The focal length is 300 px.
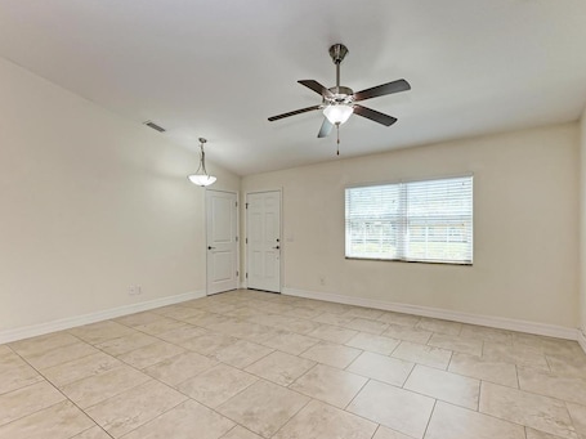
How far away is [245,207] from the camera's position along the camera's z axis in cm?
659

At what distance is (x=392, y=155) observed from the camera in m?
4.67

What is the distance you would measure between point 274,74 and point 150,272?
3.69 meters

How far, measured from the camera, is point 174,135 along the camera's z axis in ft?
16.5

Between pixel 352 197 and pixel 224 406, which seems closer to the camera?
pixel 224 406

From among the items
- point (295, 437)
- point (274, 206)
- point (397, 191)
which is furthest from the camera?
point (274, 206)

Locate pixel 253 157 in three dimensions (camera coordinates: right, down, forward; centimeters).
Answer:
(-72, -111, 548)

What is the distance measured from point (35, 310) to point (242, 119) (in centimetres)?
358

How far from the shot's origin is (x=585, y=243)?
3.09 m

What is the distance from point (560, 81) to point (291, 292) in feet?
15.8

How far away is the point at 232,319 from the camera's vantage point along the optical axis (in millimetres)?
4282

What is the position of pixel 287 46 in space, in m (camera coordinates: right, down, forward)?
(-0.04, -1.52, 2.68)

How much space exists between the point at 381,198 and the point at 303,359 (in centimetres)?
286

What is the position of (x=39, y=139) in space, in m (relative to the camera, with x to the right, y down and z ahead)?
(-3.18, -0.99, 3.85)

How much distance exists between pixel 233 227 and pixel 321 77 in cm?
411

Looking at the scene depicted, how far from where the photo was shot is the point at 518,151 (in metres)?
3.70

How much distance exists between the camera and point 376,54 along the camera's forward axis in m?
2.61

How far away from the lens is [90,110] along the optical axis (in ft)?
14.1

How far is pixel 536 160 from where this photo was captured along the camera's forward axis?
359cm

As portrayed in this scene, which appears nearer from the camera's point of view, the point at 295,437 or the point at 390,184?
the point at 295,437

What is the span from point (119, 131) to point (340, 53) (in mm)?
3642

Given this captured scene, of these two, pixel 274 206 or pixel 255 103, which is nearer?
pixel 255 103

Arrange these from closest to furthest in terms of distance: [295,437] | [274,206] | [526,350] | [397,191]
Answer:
[295,437] < [526,350] < [397,191] < [274,206]
